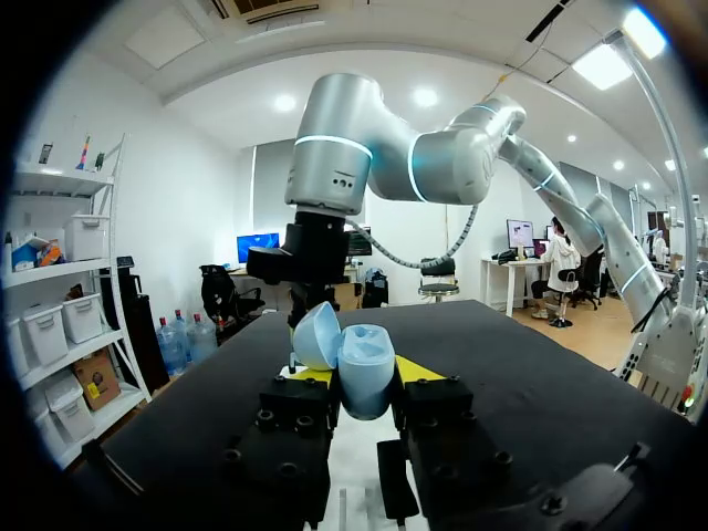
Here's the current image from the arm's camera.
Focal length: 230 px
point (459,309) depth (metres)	0.62
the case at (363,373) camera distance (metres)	0.09
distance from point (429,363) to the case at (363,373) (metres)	0.29
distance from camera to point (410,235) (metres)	2.82
